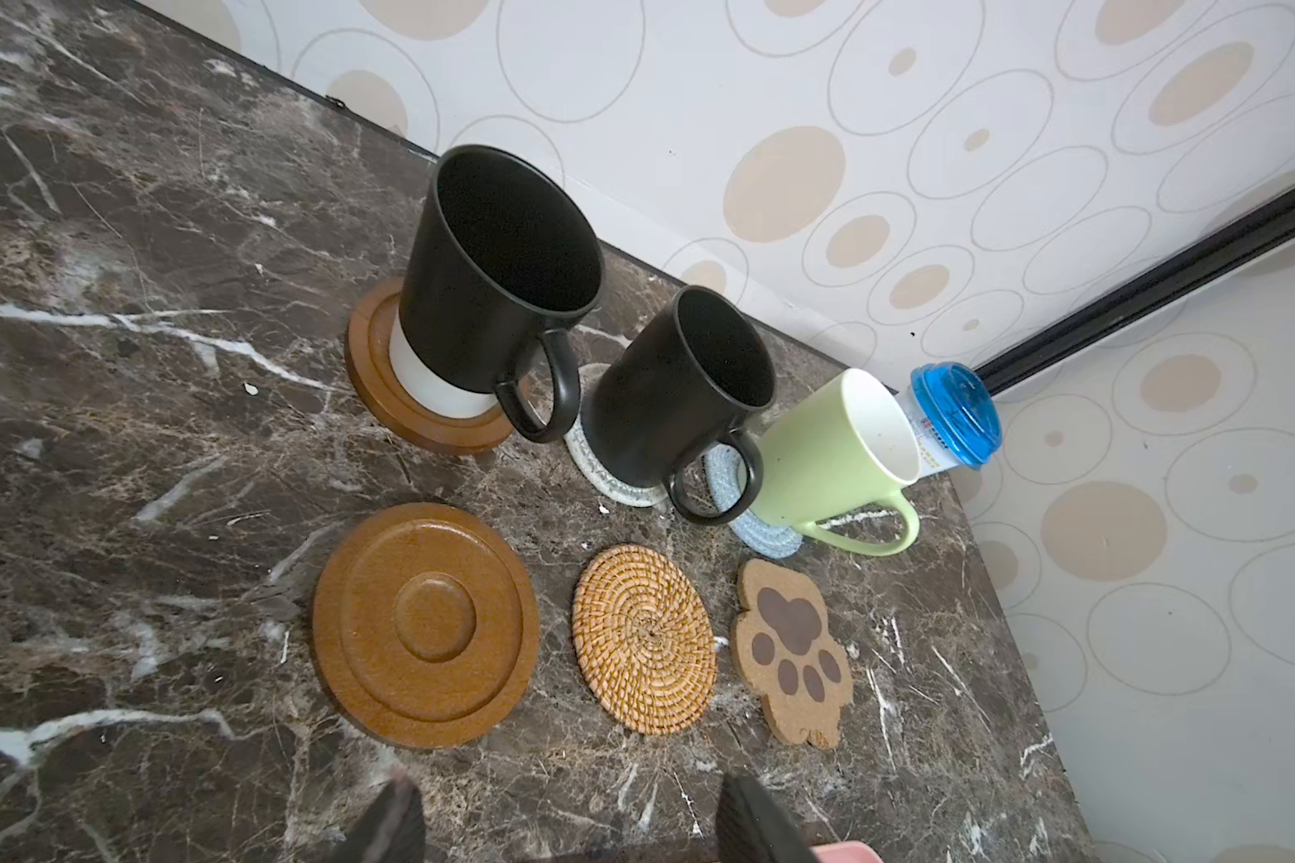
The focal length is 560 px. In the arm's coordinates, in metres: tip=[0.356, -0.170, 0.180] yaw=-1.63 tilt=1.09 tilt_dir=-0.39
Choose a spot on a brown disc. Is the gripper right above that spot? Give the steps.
Brown disc: pixel (424, 622)
Where the gripper would land: (333, 839)
Error right in the picture: about 0.023 m
Error up in the picture: about 0.084 m
Picture right, in the arm's axes = (cos(yaw), sin(yaw)) = (cos(-1.63), sin(-1.63)) = (-0.059, -0.998)
Picture up, in the arm's axes = (-sin(yaw), cos(yaw)) = (0.998, -0.059)
Move = error right * picture right + error up * picture up = 0.023 * (-0.059, -0.998) + 0.084 * (0.998, -0.059) = (0.082, -0.028) m
Target = tip + move = (0.356, -0.170) + (0.082, -0.028) = (0.438, -0.198) m
Length of the move = sqrt(0.082^2 + (-0.028)^2) = 0.087 m
Lined up (within 0.02 m)? 0.087 >= 0.02, so no
